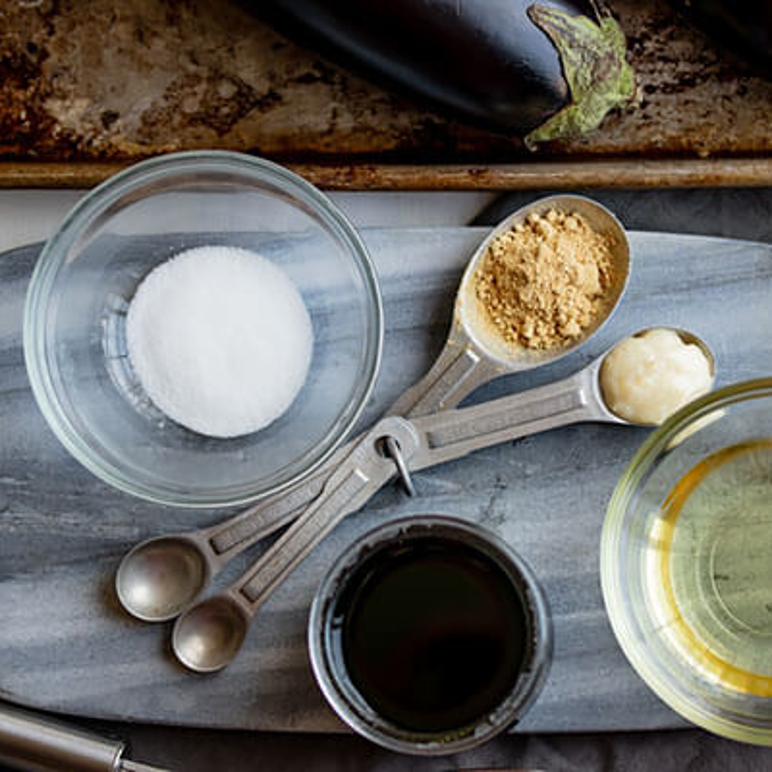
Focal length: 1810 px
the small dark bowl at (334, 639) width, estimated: 73 mm
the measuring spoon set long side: 185 mm
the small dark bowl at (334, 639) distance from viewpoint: 555 mm
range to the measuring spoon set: 559 mm
